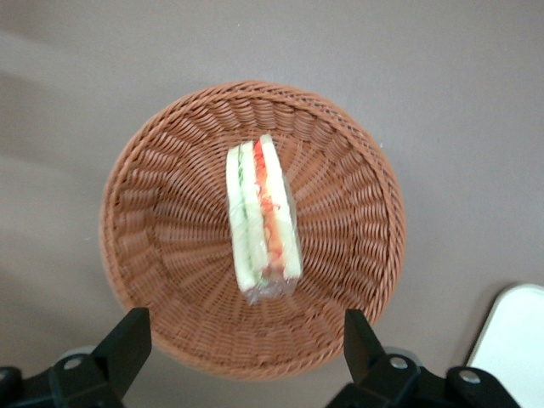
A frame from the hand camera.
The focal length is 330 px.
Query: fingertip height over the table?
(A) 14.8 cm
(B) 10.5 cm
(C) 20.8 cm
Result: (C) 20.8 cm
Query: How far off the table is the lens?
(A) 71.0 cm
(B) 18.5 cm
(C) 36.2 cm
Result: (C) 36.2 cm
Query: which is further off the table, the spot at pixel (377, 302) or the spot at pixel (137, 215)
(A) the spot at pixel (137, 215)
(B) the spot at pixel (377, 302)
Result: (B) the spot at pixel (377, 302)
